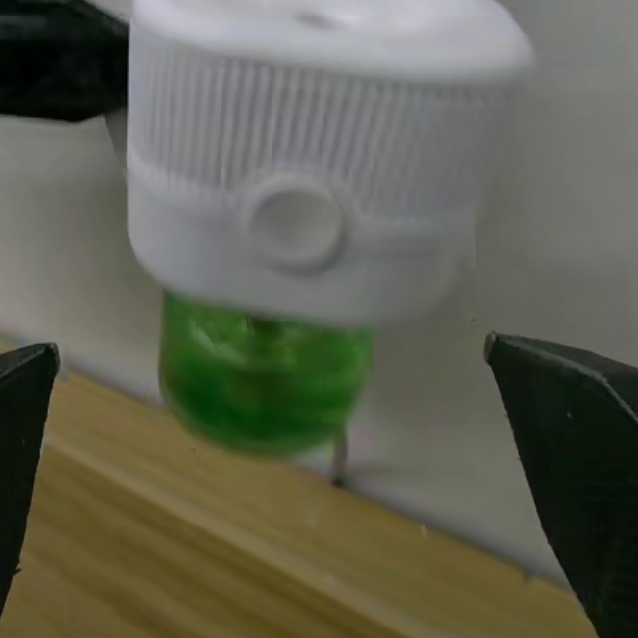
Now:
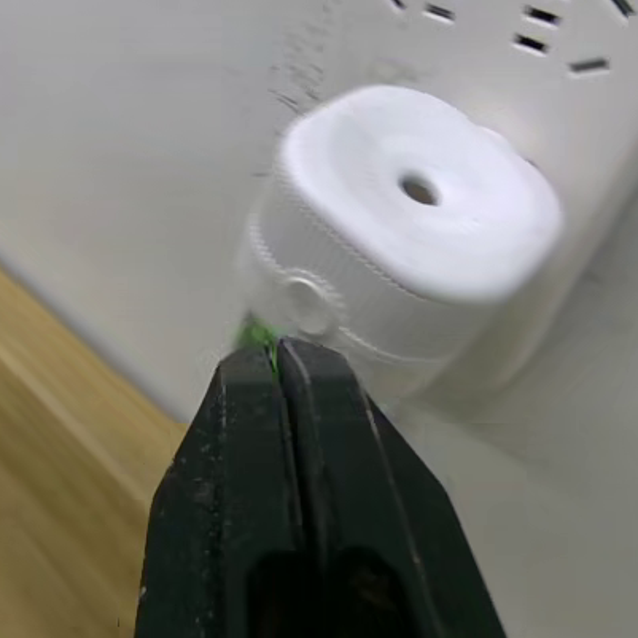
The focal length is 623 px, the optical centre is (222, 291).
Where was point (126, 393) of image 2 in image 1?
[81, 387]
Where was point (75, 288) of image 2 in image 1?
[4, 305]
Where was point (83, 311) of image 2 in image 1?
[19, 324]
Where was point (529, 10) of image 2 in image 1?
out of view
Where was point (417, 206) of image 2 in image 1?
moved
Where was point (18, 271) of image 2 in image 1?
out of view
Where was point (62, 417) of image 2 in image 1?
hidden
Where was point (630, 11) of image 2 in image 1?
out of view
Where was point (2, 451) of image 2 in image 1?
out of view
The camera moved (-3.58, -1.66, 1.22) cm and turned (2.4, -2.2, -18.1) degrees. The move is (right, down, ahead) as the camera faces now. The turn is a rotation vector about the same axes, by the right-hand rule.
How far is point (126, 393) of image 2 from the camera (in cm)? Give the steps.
In image 1: (81, 387)
Lens distortion: small
Without the rotation = (81, 387) rotated by (-2.4, 2.2, 18.1) degrees = (78, 368)
Shift in x = 78 - 126 = -48 px
Pixels from centre = 78 - 222 = -144 px
Depth = (focal length · move right - pixels from centre · move ahead) / shift = (623 · (-3.58) - (-144) · 1.22) / (-48) = (-2230.34 - (-175.68)) / (-48) = -2054.66 / (-48) = 42.8 cm
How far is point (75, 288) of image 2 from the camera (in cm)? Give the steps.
In image 1: (4, 305)
Lens distortion: small
Without the rotation = (4, 305) rotated by (-2.4, 2.2, 18.1) degrees = (32, 266)
Shift in x = 32 - 75 = -43 px
Pixels from centre = 32 - 222 = -190 px
Depth = (focal length · move right - pixels from centre · move ahead) / shift = (623 · (-3.58) - (-190) · 1.22) / (-43) = (-2230.34 - (-231.8)) / (-43) = -1998.54 / (-43) = 46.5 cm
